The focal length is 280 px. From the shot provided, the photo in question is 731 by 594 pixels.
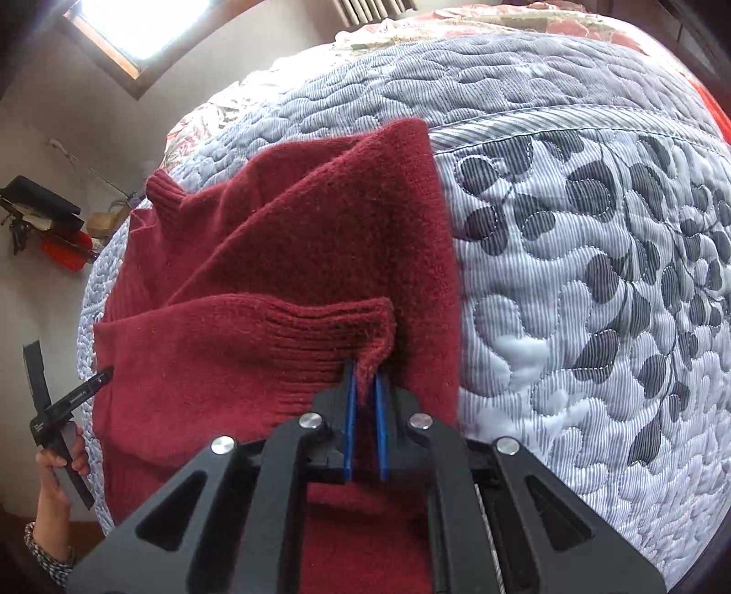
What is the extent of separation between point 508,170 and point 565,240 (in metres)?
0.039

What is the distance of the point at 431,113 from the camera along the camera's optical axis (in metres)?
0.122

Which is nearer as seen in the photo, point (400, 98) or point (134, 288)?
point (400, 98)

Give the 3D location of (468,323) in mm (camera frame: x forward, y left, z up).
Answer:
(108, -40, -9)

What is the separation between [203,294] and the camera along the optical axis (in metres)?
0.168

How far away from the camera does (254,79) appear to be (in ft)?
2.544

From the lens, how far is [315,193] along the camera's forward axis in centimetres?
11.2

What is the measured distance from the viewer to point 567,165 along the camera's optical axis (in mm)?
91

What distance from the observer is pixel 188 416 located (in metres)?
0.163

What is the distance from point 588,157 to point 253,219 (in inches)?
6.55

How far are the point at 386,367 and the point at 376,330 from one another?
16 mm

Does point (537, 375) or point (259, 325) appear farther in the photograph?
point (259, 325)

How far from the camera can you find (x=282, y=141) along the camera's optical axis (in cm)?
16.0

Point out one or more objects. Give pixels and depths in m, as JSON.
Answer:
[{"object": "ribbed sleeve cuff", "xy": [338, 334], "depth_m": 0.117}]

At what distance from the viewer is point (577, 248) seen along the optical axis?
9.1 centimetres

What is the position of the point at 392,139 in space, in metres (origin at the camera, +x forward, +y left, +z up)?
(0.098, -0.010, 0.064)

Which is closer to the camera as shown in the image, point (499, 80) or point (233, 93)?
point (499, 80)

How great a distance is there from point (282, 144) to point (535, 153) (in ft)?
0.410
